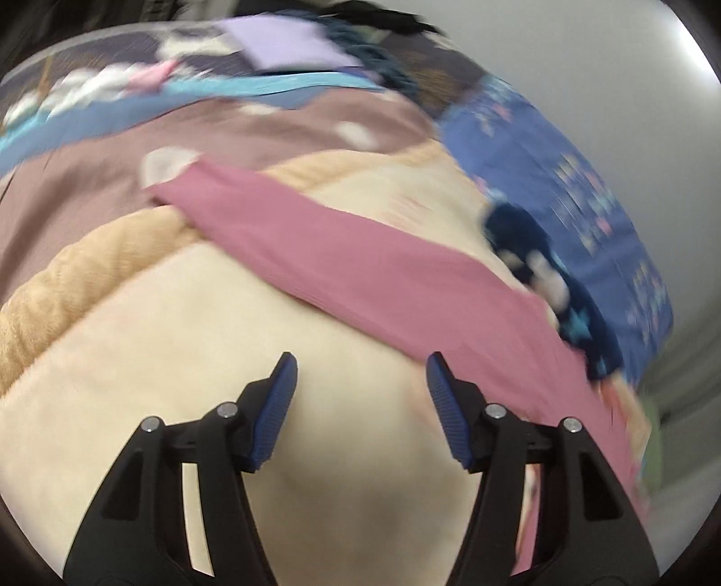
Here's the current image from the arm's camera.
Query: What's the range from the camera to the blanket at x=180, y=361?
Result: Approx. 4.3 inches.
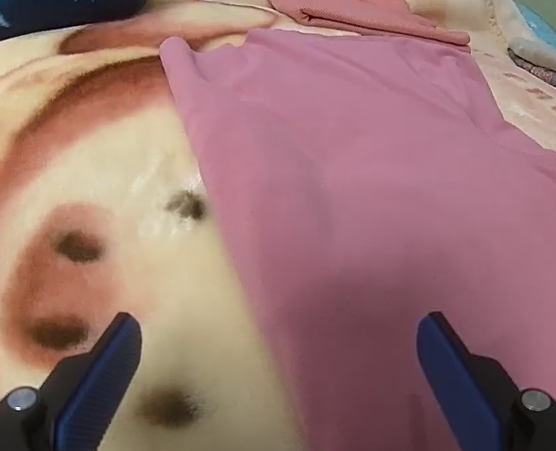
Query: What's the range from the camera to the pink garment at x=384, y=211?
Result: Approx. 7.2 inches.
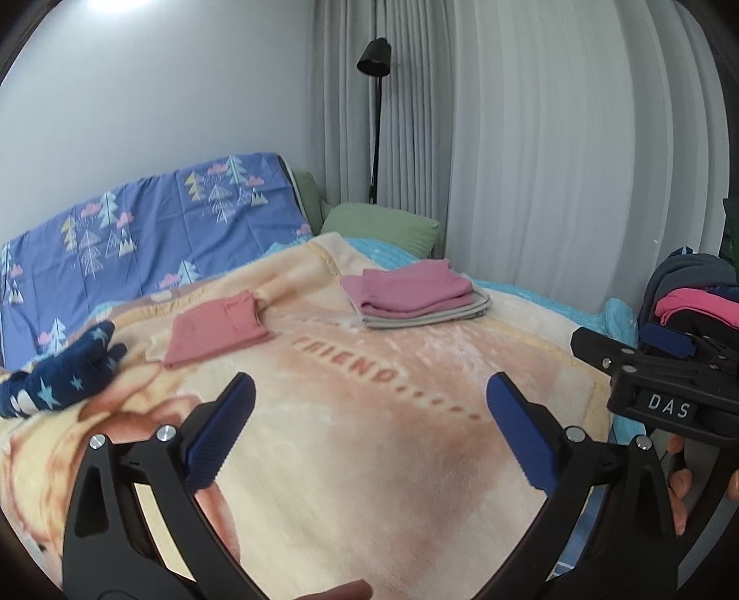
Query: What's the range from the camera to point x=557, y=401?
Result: Approx. 10.9 inches.
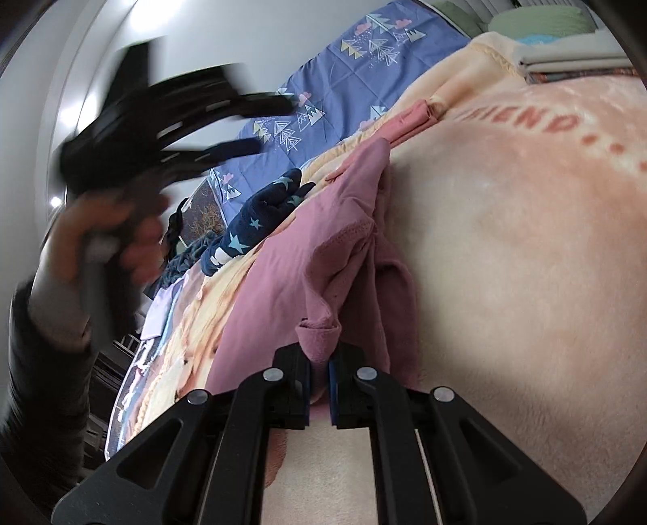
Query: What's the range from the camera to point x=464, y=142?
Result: Approx. 6.6 inches.
